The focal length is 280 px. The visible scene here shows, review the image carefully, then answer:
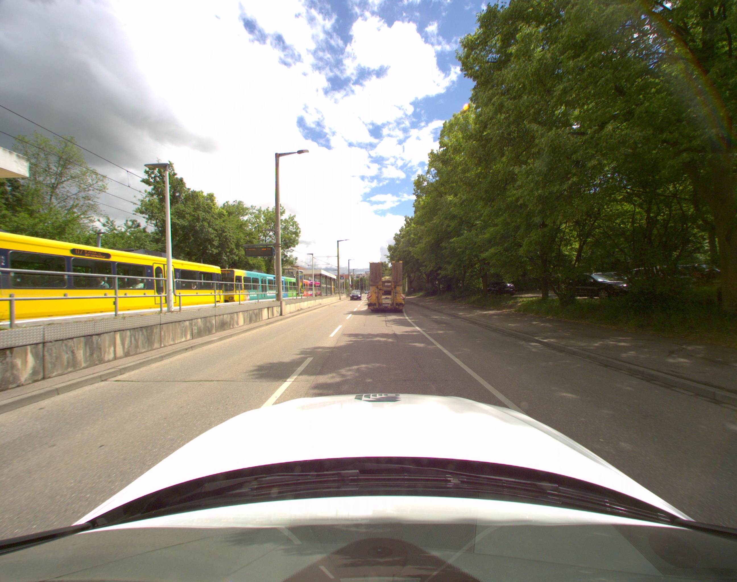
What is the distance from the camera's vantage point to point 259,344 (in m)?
7.81

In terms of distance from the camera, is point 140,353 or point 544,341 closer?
point 140,353

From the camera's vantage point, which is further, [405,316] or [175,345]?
[405,316]

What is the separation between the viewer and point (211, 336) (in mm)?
8653

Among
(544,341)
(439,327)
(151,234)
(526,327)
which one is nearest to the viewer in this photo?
(544,341)

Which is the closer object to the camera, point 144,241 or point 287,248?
point 144,241

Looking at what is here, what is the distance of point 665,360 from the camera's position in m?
5.25

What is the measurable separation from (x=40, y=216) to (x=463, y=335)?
24.1m

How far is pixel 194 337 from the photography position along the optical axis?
26.8ft

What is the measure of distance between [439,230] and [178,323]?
17143mm

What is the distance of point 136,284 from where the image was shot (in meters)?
13.0

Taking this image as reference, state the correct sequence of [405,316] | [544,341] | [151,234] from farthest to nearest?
[151,234], [405,316], [544,341]

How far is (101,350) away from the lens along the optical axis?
17.6 feet

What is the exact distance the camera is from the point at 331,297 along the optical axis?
3515 centimetres

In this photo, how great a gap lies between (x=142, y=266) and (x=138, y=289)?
1.15 metres

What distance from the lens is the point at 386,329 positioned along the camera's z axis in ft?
35.7

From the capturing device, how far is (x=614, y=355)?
5.80 meters

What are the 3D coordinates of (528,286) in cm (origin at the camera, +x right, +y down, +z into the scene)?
(1677, -31, 2987)

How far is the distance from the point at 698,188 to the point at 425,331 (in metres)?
8.42

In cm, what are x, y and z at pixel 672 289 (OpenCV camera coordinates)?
(953, 1, 878)

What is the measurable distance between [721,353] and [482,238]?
915 cm

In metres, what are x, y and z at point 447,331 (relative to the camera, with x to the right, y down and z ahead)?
(2.67, 1.52, 10.00)

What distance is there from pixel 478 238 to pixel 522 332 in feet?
19.1
